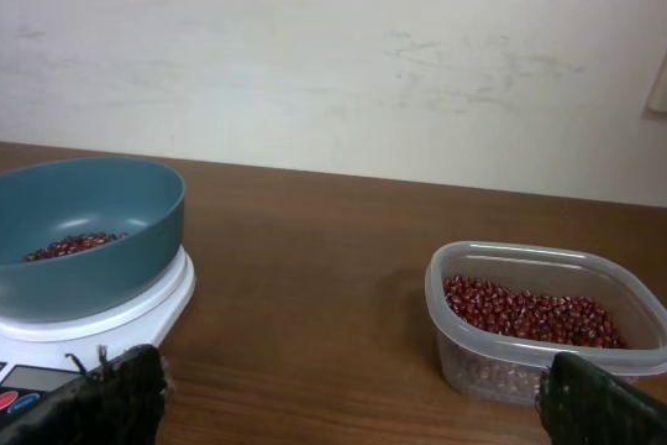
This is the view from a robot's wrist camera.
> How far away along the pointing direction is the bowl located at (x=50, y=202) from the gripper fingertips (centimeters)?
around 25.1 centimeters
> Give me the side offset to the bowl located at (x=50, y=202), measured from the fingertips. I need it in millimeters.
274 millimeters to the left
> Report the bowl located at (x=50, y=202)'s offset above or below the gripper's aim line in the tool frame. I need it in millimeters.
58 millimeters down
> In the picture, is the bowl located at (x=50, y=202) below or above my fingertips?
above
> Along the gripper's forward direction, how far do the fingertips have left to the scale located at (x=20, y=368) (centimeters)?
around 12.4 centimeters
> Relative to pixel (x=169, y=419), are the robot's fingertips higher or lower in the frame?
higher
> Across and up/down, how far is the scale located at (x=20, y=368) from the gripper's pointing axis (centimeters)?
22.3 centimeters to the left and 12.6 centimeters down
